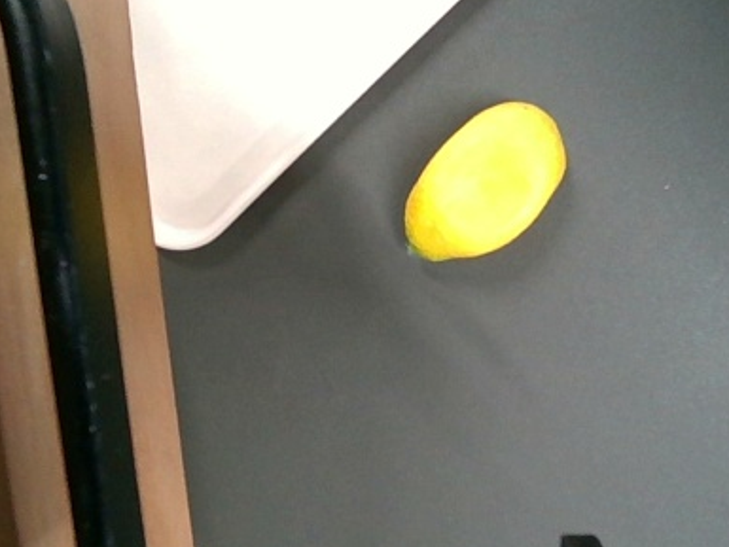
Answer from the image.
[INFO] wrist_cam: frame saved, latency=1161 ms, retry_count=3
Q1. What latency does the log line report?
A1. The log line reports a latency of 1161 ms.

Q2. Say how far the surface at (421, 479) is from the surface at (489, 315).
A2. 9.8 cm

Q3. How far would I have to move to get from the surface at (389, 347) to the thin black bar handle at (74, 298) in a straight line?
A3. 27.7 cm

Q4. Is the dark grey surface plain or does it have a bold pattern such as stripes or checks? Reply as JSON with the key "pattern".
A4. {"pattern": "plain"}

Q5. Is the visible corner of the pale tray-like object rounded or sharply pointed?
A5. The visible corner is rounded.

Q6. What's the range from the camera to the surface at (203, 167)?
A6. 38.5 cm

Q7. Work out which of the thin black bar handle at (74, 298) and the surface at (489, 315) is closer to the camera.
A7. The thin black bar handle at (74, 298)

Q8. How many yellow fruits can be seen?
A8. There is one yellow fruit.

